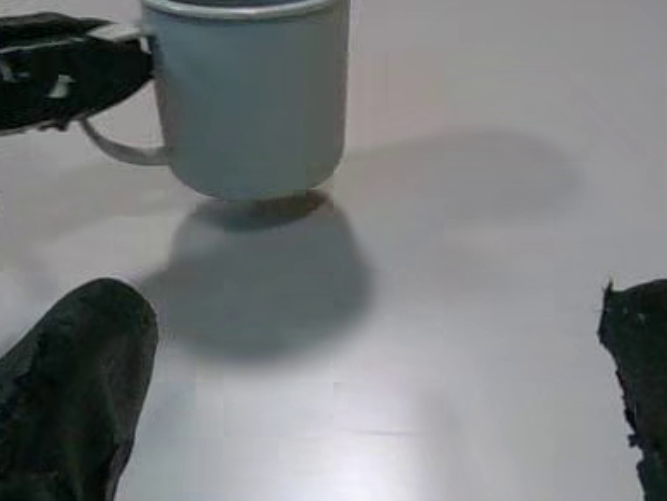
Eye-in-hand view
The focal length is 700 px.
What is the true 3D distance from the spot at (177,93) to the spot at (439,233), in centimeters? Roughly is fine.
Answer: 13 cm
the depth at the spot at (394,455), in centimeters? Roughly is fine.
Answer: 23 cm
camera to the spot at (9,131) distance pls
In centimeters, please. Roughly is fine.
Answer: 23 cm
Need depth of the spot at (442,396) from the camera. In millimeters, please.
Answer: 242 mm
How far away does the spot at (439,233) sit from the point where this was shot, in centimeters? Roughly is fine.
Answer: 31 cm
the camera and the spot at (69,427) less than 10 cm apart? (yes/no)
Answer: Yes
